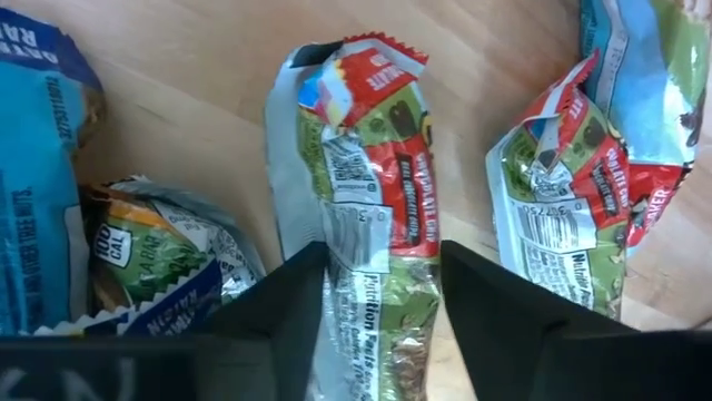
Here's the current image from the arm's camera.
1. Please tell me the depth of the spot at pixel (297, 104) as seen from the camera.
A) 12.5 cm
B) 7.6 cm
B
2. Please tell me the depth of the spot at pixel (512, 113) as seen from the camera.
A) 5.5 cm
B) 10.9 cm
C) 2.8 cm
B
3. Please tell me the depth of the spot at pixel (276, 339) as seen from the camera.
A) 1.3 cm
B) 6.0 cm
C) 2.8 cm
B
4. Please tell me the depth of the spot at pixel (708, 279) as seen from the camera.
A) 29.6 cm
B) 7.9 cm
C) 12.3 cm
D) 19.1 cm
D
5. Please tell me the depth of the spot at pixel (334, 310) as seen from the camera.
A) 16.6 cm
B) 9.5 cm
B
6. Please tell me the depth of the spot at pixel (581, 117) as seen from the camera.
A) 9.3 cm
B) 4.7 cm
A
